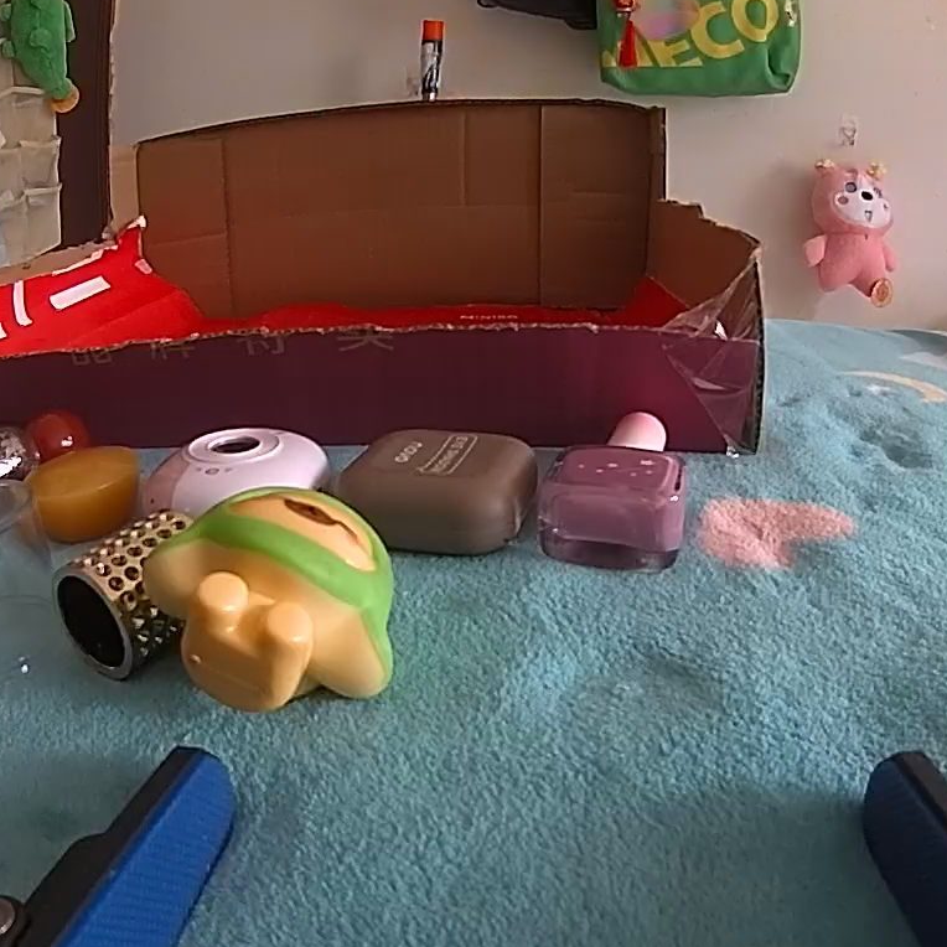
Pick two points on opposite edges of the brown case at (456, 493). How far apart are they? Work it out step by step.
Actual span ≈ 5.1 cm
Endpoints: (332, 486), (534, 498)
Span in pixels = √((534 − 332)² + (498 − 486)²) = 202 px
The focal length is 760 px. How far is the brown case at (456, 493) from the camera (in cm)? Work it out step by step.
Depth = focal length × actual span ÷ span in pixels = 760 × 5.1 ÷ 202 = 19.2 cm
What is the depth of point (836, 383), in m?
0.350
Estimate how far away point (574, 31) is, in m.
1.083
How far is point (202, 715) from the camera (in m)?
0.125
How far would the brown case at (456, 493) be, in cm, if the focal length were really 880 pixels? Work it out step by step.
Depth = focal length × actual span ÷ span in pixels = 880 × 5.1 ÷ 202 = 22.2 cm
